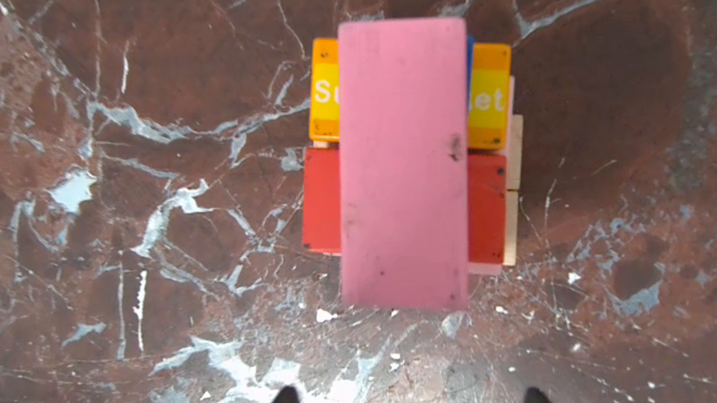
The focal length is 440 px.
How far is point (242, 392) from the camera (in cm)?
18.4
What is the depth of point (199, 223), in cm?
18.4
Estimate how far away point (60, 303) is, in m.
0.191
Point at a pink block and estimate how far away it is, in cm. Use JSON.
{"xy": [401, 59], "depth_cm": 9.9}
